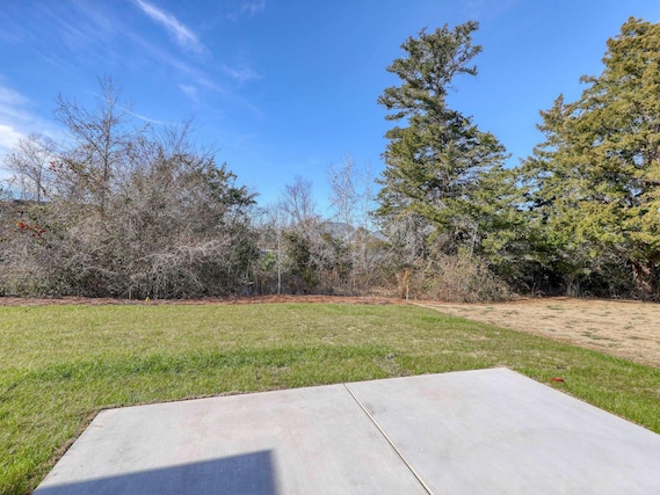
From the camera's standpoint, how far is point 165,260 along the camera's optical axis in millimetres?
7506

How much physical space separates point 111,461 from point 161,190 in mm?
7923

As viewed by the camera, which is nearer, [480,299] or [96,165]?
[96,165]

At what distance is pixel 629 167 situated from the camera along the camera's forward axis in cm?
1025

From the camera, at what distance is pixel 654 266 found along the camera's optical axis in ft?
37.3

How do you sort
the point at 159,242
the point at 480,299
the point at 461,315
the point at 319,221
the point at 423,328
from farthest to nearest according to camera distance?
1. the point at 319,221
2. the point at 480,299
3. the point at 159,242
4. the point at 461,315
5. the point at 423,328

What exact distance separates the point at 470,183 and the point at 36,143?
1436 centimetres

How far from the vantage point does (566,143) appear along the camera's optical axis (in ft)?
40.4

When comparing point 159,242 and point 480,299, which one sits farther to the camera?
point 480,299

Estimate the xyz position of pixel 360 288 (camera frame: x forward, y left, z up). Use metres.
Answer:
(10.99, -1.09, -1.48)

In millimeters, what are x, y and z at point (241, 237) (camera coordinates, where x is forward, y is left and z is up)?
(10447, 3064, 354)

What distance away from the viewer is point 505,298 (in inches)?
404

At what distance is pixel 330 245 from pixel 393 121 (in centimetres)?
700

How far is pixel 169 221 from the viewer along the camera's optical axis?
8.17 metres

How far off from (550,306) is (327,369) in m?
8.97

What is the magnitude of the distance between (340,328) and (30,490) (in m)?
3.81

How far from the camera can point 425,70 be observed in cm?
1306

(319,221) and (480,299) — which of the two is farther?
(319,221)

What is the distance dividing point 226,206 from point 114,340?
723 cm

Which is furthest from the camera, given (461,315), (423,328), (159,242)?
(159,242)

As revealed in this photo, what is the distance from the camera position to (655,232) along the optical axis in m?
9.61

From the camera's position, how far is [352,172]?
495 inches

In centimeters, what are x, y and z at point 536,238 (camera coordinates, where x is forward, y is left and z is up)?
(1126, -764, 34)
